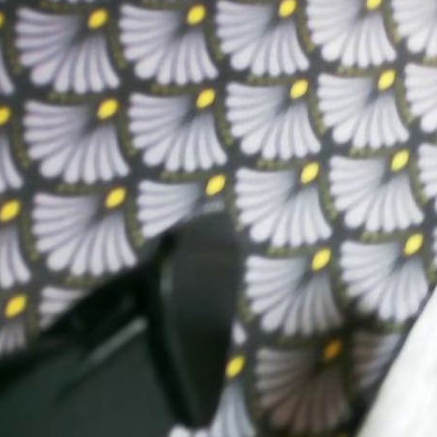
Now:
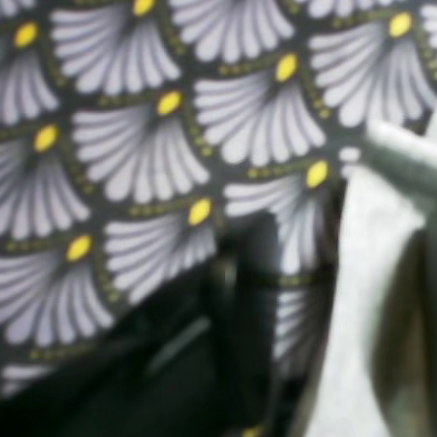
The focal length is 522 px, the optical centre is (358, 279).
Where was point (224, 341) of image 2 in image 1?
on the gripper
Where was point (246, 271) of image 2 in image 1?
on the gripper
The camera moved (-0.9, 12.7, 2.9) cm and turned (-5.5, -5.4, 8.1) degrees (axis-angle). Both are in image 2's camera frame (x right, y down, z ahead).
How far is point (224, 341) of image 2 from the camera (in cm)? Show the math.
Match in image 1: it moves with the camera, so can't triangulate
Estimated depth ≈ 8.9 cm
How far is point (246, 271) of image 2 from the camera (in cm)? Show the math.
Match in image 1: it moves with the camera, so can't triangulate
Estimated depth ≈ 9.4 cm
